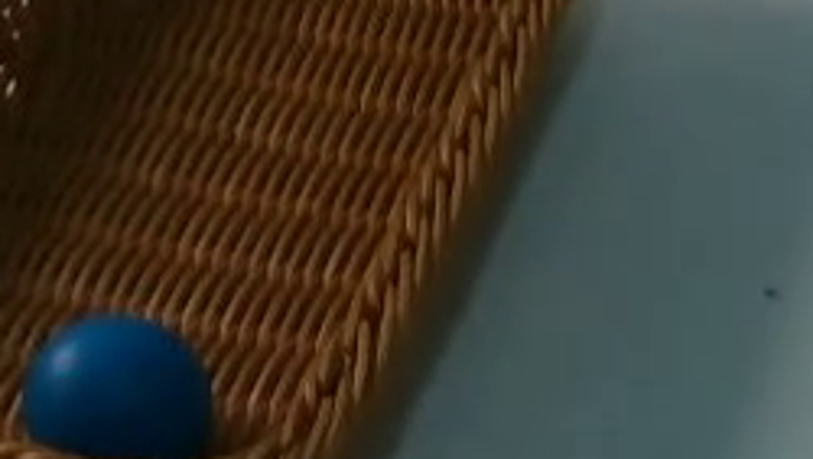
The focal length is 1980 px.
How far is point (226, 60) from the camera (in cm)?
60.6
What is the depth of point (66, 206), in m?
0.563
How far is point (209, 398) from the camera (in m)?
0.486
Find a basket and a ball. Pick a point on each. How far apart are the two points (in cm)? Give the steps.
Basket: at (180, 50), depth ≈ 61.0 cm
Ball: at (115, 392), depth ≈ 46.5 cm
Difference in the image plane ≈ 10.9 cm
Depth difference = 61.0 - 46.5 = 14.5 cm
Distance = √(difference in the image plane² + depth difference²) = √(10.9² + 14.5²) = 18.1 cm
